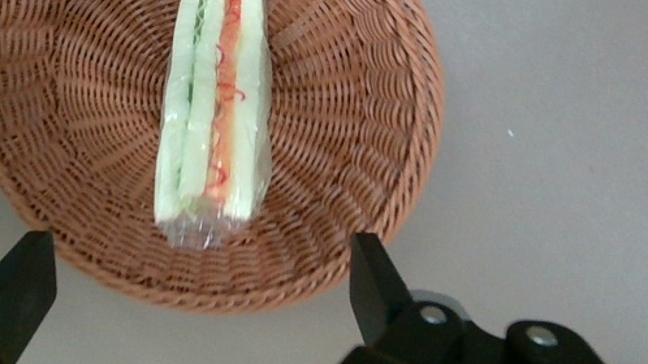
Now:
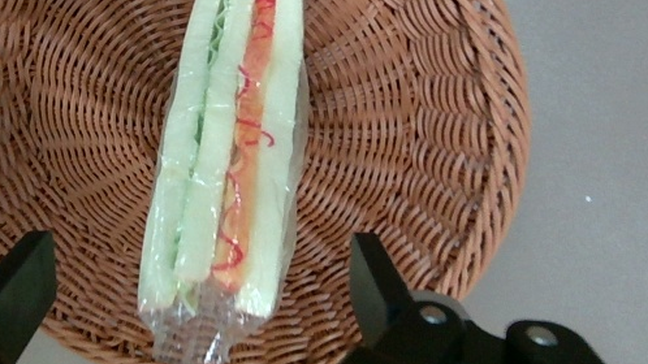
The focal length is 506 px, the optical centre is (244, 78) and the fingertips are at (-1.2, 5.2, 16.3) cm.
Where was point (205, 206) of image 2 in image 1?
[198, 145]
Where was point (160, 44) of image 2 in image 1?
[157, 36]
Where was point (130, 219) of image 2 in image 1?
[145, 180]
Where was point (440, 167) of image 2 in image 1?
[384, 114]
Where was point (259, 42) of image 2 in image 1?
[230, 25]
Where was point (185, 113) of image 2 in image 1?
[179, 82]
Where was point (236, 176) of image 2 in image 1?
[218, 122]
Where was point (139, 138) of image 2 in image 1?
[147, 113]
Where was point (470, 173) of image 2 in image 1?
[403, 114]
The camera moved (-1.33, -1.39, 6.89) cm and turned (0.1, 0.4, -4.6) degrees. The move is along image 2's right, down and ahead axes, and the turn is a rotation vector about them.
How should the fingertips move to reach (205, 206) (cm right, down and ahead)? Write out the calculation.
In image 1: (198, 145)
Lens distortion: small
Without the rotation = (198, 145) rotated by (-0.1, -0.4, 4.6) degrees = (189, 142)
Parallax in y = 142 - 206 = -64 px
Pixels from centre = 142 - 78 = 64 px
Depth = (focal length * move down - pixels from centre * move ahead) / parallax = (506 * (-1.39) - 64 * 6.89) / (-64) = (-703.34 - 440.96) / (-64) = -1144.3 / (-64) = 17.9 cm
Right of the camera = (x - centre x) * depth / focal length = (205 - 244) * 17.9 / 506 = -1.4 cm
Down from the camera = (y - centre y) * depth / focal length = (206 - 78) * 17.9 / 506 = 4.5 cm
Offset = (right, down, depth) - fingertips = (-1.4, 4.5, 17.9) - (-1.2, 5.2, 16.3) = (-0.2, -0.7, 1.6) cm
Would the fingertips close on that exact spot? no
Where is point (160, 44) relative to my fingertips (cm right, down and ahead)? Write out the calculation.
In image 1: (157, 36)
Lens distortion: small
Without the rotation = (157, 36) rotated by (-0.1, -0.4, 4.6) degrees = (157, 30)
Parallax in y = 30 - 44 = -14 px
Pixels from centre = 30 - 78 = -48 px
Depth = (focal length * move down - pixels from centre * move ahead) / parallax = (506 * (-1.39) - (-48) * 6.89) / (-14) = (-703.34 - (-330.72)) / (-14) = -372.62 / (-14) = 26.6 cm
Right of the camera = (x - centre x) * depth / focal length = (160 - 244) * 26.6 / 506 = -4.4 cm
Down from the camera = (y - centre y) * depth / focal length = (44 - 78) * 26.6 / 506 = -1.8 cm
Offset = (right, down, depth) - fingertips = (-4.4, -1.8, 26.6) - (-1.2, 5.2, 16.3) = (-3.2, -7.0, 10.3) cm
Would the fingertips close on that exact spot? no
